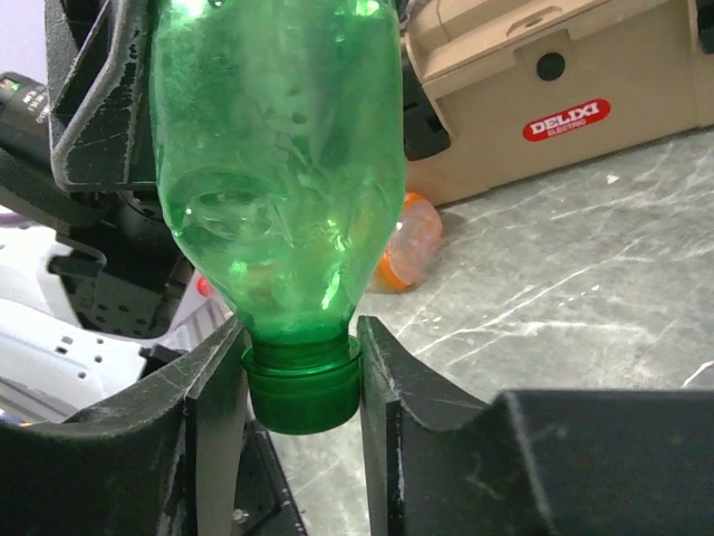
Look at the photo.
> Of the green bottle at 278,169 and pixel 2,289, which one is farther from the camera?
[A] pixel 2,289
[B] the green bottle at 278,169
[A]
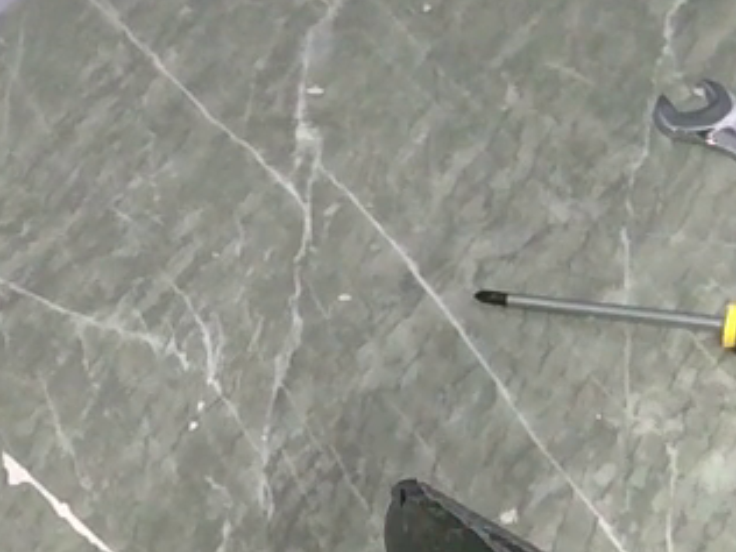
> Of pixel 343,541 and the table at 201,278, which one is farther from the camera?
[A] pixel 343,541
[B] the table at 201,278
[B]
